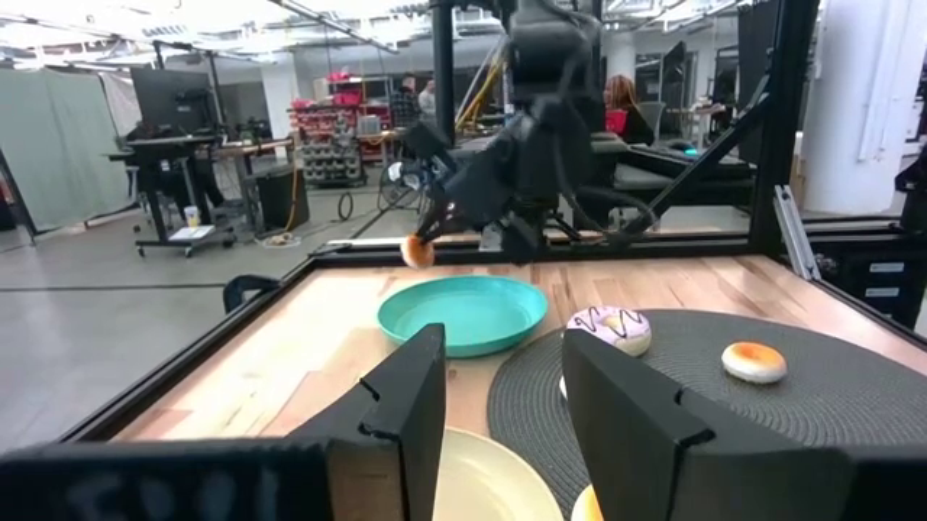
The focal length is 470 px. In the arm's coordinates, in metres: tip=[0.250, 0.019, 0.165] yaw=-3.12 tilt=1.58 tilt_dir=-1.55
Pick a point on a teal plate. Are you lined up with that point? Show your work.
Teal plate: pixel (464, 313)
Going straight down, the gripper lands: below the image
Gap right in the image ≈ -0.026 m
Gap up in the image ≈ 0.393 m
Image right, in the arm's axes = (cos(yaw), sin(yaw)) = (cos(-3.12), sin(-3.12)) = (-1.000, -0.022)
Image up, in the arm's axes = (-sin(yaw), cos(yaw)) = (0.022, -1.000)
Move = gap right × image right + gap up × image up = -0.026 × (-1.000, -0.022) + 0.393 × (0.022, -1.000) = (0.035, -0.392) m
New position = tip + move = (0.250, 0.019) + (0.035, -0.392) = (0.285, -0.373) m
Length of the move = √(0.035² + (-0.392)²) = 0.394 m
Lined up (within 0.02 m)? 0.394 ≥ 0.02, so no
